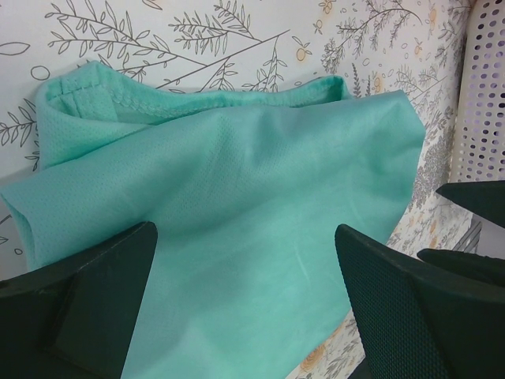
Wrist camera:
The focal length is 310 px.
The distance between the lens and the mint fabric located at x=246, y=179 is 15.7 cm.
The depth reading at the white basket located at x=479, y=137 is 39.7 cm.
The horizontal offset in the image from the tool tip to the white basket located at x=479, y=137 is 30.2 cm right.
